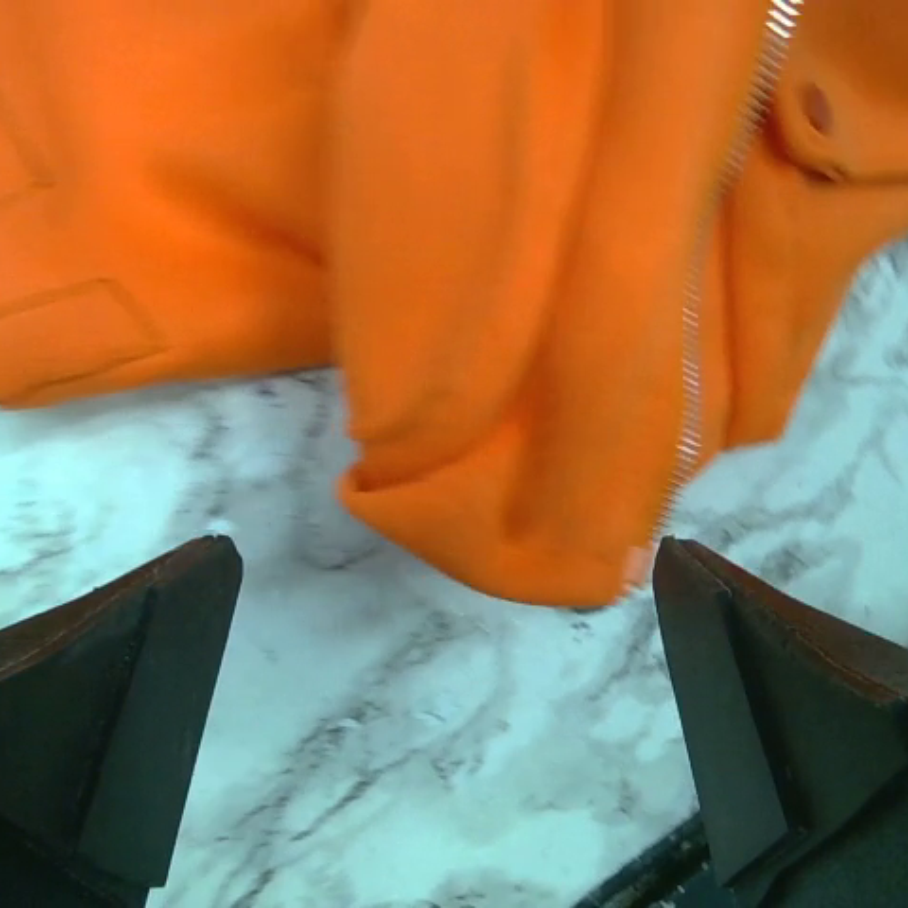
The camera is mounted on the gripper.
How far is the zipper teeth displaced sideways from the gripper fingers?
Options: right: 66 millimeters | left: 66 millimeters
right: 66 millimeters
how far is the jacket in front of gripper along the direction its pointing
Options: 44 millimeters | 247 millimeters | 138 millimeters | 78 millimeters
78 millimeters
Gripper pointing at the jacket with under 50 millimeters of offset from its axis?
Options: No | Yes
Yes
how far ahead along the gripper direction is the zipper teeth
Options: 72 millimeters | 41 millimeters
72 millimeters
